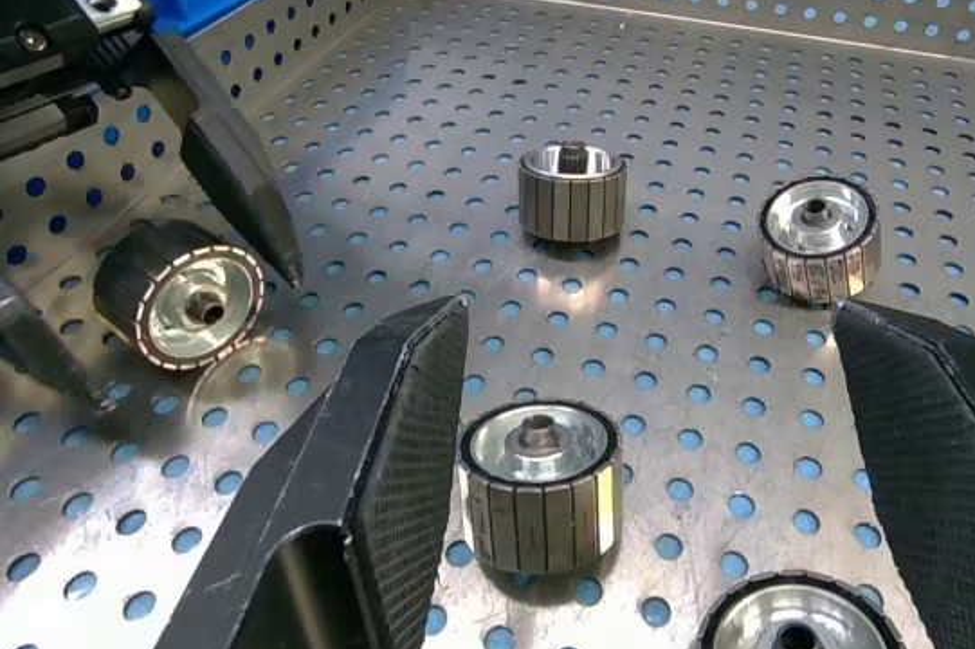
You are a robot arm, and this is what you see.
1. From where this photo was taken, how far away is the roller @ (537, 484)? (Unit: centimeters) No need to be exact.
15 centimeters
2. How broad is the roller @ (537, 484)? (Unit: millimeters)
35 millimeters
